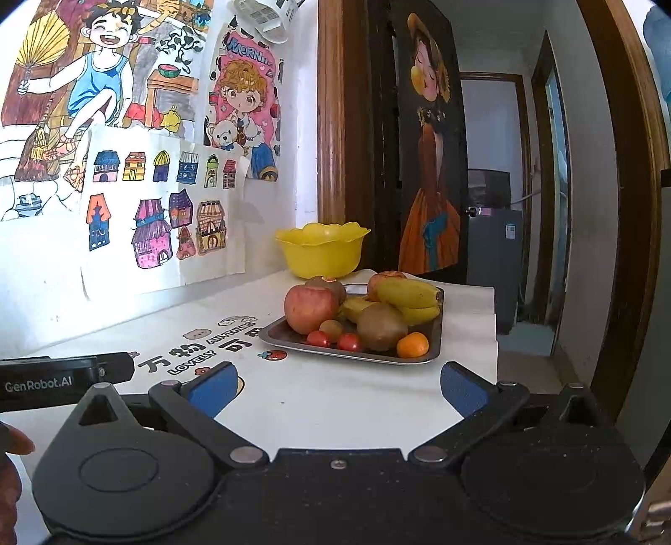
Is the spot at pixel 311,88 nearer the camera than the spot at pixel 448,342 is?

No

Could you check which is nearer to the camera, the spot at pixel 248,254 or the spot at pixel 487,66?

The spot at pixel 248,254

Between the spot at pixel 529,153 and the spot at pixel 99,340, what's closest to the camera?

The spot at pixel 99,340

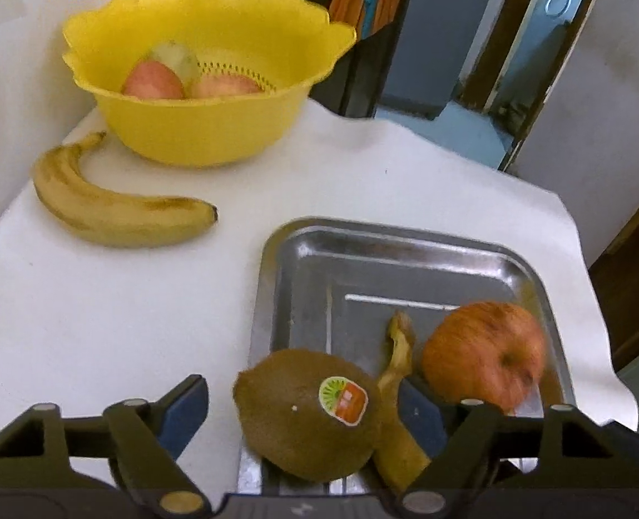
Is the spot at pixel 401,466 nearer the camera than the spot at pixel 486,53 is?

Yes

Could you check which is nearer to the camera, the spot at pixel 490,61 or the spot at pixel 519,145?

The spot at pixel 519,145

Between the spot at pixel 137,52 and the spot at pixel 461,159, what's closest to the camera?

The spot at pixel 137,52

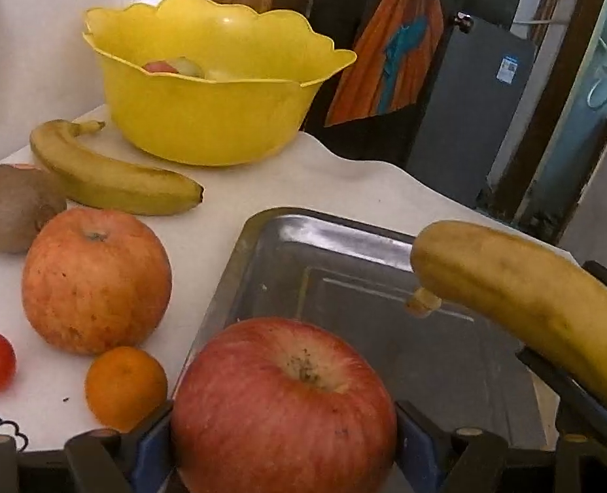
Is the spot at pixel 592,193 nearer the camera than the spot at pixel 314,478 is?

No

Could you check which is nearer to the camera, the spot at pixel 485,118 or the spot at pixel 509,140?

The spot at pixel 485,118

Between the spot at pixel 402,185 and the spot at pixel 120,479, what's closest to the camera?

The spot at pixel 120,479

